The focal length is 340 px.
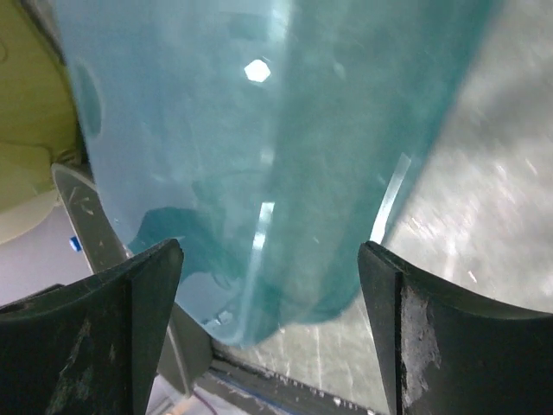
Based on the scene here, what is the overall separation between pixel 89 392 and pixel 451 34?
178mm

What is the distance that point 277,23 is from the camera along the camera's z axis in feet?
0.66

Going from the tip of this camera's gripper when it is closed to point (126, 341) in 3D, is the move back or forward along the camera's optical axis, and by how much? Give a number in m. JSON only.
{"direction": "back", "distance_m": 0.057}

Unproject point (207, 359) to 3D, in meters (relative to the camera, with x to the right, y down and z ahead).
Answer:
(-0.115, 0.235, 0.516)

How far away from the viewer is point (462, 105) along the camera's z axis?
0.505 feet

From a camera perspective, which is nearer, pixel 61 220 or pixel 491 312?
pixel 491 312

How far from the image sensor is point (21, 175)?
0.43 metres

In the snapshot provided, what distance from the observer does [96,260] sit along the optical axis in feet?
1.89

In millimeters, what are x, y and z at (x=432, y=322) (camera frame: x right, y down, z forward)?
(35, 28, 80)

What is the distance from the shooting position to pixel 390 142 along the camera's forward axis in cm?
18.5

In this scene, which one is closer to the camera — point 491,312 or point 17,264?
point 491,312

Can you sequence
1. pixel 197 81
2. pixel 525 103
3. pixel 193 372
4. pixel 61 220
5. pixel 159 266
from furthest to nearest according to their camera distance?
pixel 61 220 → pixel 193 372 → pixel 197 81 → pixel 525 103 → pixel 159 266

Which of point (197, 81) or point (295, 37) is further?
point (197, 81)

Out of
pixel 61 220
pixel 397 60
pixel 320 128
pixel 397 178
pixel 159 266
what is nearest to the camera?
pixel 159 266

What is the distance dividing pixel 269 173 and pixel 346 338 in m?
0.15

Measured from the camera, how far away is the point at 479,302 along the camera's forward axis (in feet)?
0.26

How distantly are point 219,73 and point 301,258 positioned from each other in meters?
0.16

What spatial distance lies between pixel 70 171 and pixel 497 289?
475 millimetres

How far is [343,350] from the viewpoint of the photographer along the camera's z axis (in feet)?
0.97

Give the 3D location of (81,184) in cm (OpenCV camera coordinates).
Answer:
(-31.0, -3.2, 51.9)

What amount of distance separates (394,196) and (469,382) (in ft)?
0.46

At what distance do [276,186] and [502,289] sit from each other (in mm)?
158

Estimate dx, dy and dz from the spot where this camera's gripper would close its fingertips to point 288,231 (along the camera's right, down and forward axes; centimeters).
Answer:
(0.7, 0.4, 12.6)

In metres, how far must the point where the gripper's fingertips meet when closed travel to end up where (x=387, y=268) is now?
0.05

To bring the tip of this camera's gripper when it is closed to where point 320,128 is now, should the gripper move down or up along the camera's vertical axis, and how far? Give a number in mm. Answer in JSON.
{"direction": "up", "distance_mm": 65}

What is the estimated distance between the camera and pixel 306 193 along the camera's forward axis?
0.24 m
